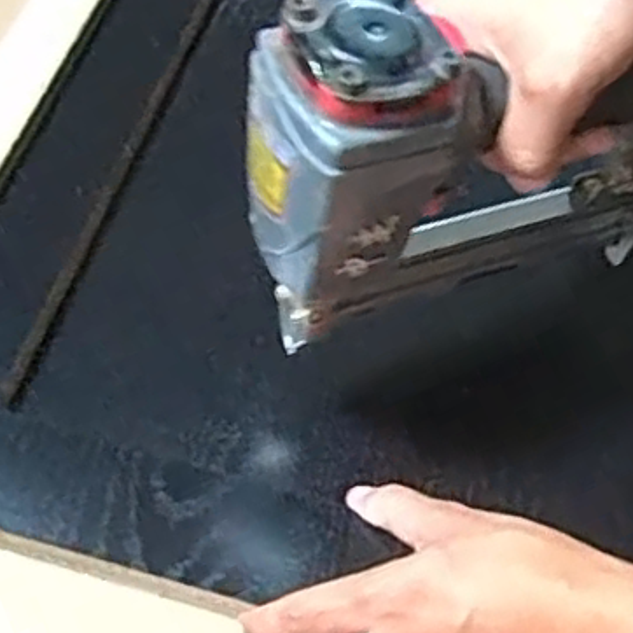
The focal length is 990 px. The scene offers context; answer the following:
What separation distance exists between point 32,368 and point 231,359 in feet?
0.328

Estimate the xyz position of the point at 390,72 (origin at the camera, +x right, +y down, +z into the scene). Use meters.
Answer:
(0.023, -0.076, 0.310)

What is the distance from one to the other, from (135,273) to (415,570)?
234 mm

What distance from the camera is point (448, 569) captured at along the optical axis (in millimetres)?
401

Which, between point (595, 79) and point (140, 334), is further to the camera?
point (140, 334)

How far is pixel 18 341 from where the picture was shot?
1.658 ft

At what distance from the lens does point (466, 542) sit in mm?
409

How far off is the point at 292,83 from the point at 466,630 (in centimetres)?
22.1

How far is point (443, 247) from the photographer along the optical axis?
44.5cm

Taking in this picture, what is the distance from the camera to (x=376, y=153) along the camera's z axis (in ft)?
1.045

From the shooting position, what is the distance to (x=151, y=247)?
0.553m

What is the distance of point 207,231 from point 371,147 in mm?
263

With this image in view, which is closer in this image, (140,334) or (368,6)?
(368,6)

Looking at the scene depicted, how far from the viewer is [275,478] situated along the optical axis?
1.562 feet

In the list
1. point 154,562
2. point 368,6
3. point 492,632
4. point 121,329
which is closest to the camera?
point 368,6

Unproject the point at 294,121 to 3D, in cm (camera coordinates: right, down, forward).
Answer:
(-0.7, -6.2, 31.9)

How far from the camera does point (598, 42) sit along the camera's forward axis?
33.3 centimetres

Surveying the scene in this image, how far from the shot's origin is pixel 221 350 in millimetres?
525

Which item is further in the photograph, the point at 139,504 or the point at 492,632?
the point at 139,504

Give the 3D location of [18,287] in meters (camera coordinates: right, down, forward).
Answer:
(-0.154, -0.015, 0.519)

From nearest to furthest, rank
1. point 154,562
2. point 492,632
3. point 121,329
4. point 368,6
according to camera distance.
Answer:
point 368,6
point 492,632
point 154,562
point 121,329

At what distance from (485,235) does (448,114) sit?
0.453ft
